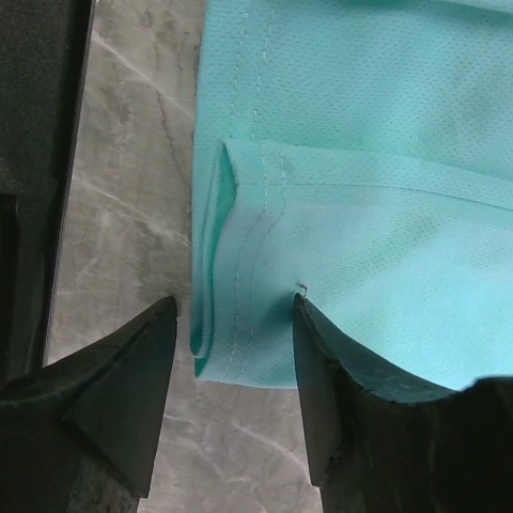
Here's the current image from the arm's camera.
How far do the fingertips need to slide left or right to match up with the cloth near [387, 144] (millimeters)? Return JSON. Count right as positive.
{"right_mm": 49}
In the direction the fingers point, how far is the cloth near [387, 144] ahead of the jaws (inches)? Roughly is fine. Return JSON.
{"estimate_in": 1}
